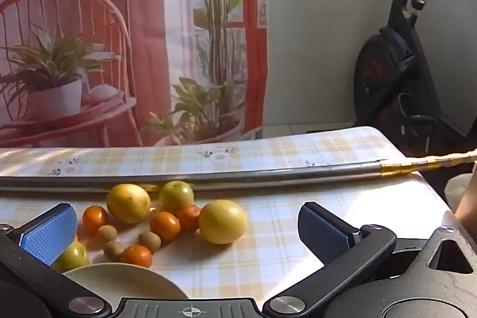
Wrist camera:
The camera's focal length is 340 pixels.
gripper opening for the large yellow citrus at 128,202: 58 mm.
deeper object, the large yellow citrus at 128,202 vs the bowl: The large yellow citrus.
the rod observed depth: 481 mm.
